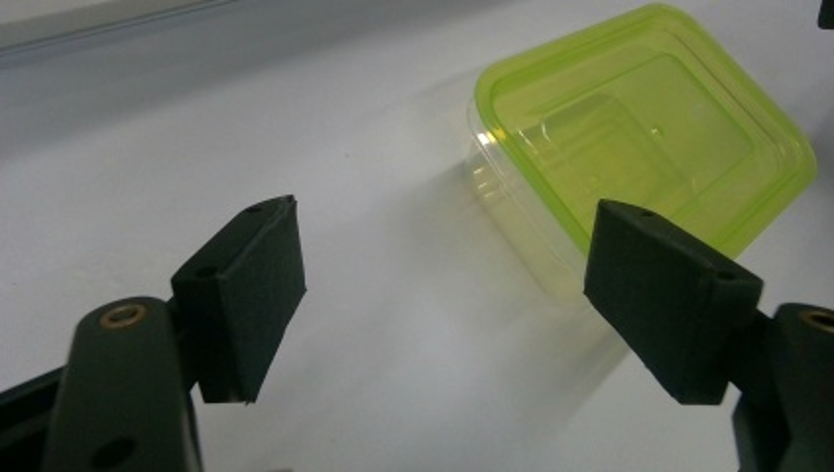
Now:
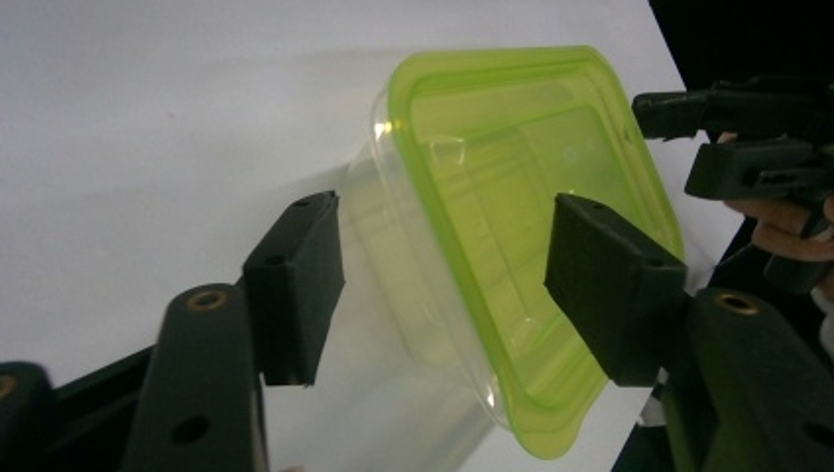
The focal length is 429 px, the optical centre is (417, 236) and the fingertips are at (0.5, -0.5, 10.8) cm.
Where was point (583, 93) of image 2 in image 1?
[661, 43]
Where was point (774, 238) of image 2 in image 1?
out of view
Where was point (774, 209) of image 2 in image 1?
out of view
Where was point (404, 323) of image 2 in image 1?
[533, 267]
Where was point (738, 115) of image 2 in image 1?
out of view
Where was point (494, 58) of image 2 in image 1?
[558, 46]
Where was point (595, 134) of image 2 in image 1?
[681, 79]
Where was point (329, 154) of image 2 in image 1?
[450, 155]
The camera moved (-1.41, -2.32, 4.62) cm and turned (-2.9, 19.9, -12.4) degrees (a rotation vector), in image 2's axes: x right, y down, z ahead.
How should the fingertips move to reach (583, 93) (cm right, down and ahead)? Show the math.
Same point in image 1: (661, 43)
Lens distortion: small
Without the rotation = (661, 43) rotated by (2.9, -19.9, 12.4) degrees = (527, 80)
Parallax in x = 527 − 583 = -56 px
Pixels from centre = 527 − 417 = 110 px
Depth = (focal length × move right − pixels from centre × move ahead) / parallax = (429 × (-1.41) − 110 × 4.62) / (-56) = (-604.89 − 508.2) / (-56) = -1113.09 / (-56) = 19.9 cm
Right of the camera = (x − centre x) × depth / focal length = (583 − 417) × 19.9 / 429 = 7.7 cm
Down from the camera = (y − centre y) × depth / focal length = (93 − 236) × 19.9 / 429 = -6.6 cm
Offset = (right, down, depth) − fingertips = (7.7, -6.6, 19.9) − (0.5, -0.5, 10.8) = (7.2, -6.1, 9.1) cm
Would closing now pinch that exact spot? no
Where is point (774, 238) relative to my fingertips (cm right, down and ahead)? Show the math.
Same point in image 1: out of view, so can't triangulate
Estimated depth ≈ 22.4 cm
Right of the camera ≈ 18.9 cm
Down from the camera ≈ 0.1 cm
Offset = (right, down, depth) − fingertips = (18.9, 0.1, 22.4) − (0.5, -0.5, 10.8) = (18.4, 0.6, 11.6) cm
Would closing now pinch that exact spot? no
